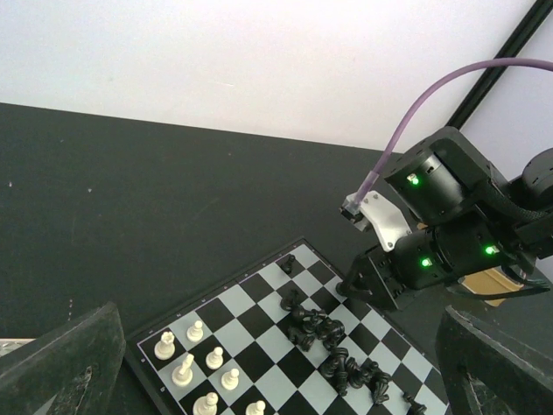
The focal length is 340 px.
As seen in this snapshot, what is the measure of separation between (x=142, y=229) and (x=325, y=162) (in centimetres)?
42.4

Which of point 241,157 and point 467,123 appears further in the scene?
point 467,123

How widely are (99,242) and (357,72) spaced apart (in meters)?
0.605

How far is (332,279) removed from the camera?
0.459m

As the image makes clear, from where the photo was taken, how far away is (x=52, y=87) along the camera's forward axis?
0.561 m

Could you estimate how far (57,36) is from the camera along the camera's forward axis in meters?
0.515

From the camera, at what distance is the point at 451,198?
0.276 meters

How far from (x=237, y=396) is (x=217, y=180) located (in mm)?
333

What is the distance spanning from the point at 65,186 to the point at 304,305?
0.340m

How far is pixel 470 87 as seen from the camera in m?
0.871

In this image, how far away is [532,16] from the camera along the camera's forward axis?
29.83 inches

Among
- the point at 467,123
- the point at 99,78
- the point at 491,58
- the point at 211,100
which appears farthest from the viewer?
the point at 467,123

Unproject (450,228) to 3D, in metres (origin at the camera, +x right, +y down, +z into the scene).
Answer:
(0.153, 0.019, 0.300)

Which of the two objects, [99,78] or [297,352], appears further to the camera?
[99,78]

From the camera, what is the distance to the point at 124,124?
1.916 feet

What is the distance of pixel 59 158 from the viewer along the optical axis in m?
0.476

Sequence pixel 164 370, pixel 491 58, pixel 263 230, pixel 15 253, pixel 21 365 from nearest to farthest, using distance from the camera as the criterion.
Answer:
1. pixel 21 365
2. pixel 164 370
3. pixel 15 253
4. pixel 263 230
5. pixel 491 58

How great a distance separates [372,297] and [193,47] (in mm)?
497

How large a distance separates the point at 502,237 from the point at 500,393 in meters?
0.248

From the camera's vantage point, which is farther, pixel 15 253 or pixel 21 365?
pixel 15 253

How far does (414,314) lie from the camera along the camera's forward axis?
485 millimetres

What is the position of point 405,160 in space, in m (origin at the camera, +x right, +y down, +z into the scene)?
(0.112, -0.041, 0.297)

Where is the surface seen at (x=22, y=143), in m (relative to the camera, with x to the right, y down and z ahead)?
(-0.352, -0.089, 0.473)
